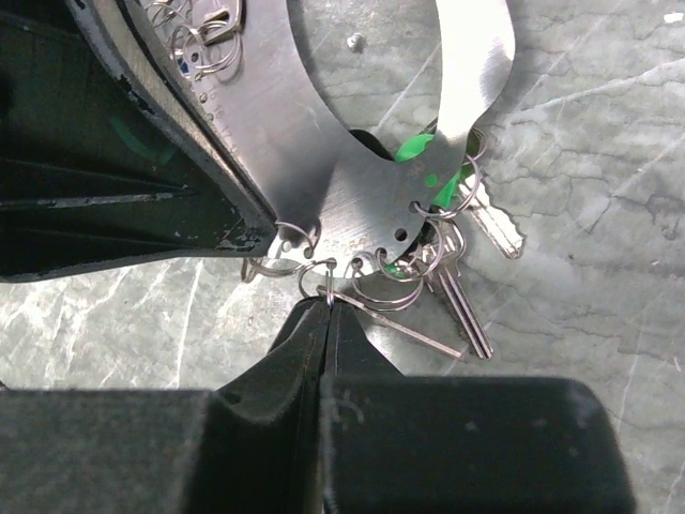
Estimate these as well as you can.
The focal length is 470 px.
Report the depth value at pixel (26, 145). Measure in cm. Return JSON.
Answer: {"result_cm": 10.0}
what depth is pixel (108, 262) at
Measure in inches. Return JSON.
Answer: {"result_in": 4.9}
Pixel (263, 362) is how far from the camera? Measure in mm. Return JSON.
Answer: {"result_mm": 95}
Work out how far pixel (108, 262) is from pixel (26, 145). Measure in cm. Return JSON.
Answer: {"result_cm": 3.6}
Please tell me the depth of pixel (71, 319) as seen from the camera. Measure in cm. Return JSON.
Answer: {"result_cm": 24.0}
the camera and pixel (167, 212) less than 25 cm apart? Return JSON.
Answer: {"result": true}
